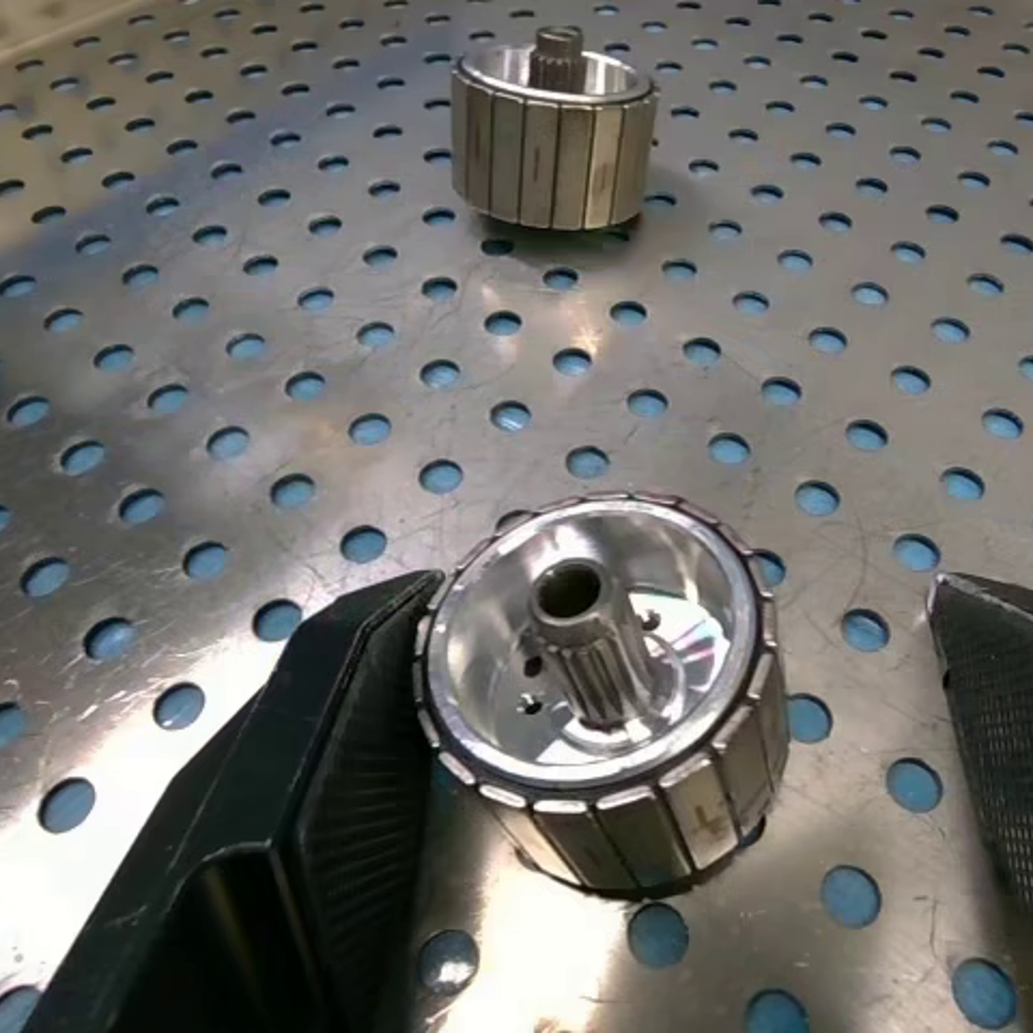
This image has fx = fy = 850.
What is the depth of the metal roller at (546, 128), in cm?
15.0
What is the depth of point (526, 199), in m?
0.15
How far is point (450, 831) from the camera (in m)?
0.09
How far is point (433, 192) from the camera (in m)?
0.17
